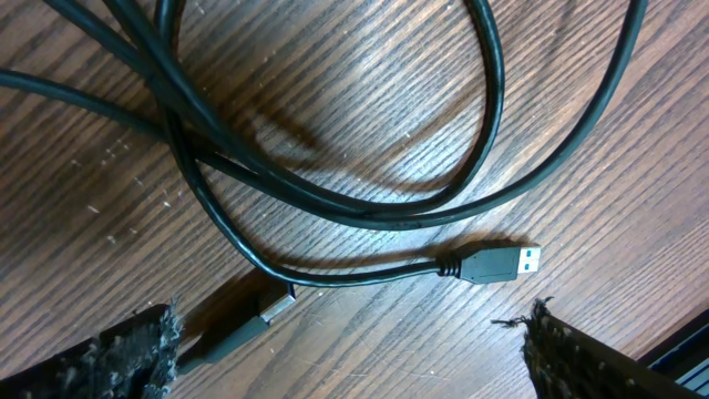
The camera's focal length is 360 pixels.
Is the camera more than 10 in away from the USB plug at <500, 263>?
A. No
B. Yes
A. No

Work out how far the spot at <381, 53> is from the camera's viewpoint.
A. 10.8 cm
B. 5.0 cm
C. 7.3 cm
A. 10.8 cm

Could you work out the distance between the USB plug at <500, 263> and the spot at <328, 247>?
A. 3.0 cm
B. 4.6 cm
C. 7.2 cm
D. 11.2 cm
C. 7.2 cm

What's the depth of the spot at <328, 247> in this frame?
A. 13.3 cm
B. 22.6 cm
A. 13.3 cm

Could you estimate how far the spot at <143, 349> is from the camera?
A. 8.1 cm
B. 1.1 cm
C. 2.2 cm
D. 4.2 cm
A. 8.1 cm

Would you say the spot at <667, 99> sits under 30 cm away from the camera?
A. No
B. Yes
B. Yes

